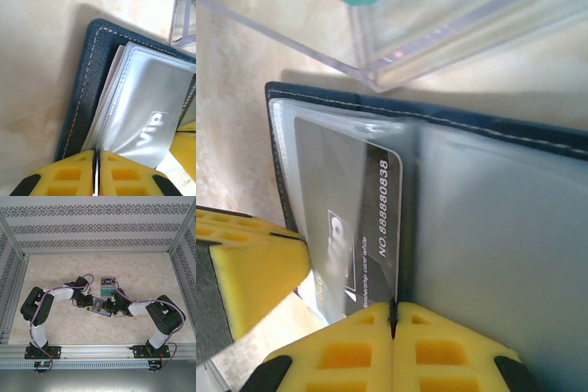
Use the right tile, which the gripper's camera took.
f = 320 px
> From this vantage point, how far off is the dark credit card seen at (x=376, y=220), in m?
About 0.090 m
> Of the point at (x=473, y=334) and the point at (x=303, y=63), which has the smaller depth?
The point at (x=473, y=334)
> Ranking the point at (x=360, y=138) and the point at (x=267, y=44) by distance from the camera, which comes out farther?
The point at (x=267, y=44)
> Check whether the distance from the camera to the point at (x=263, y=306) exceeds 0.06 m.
Yes
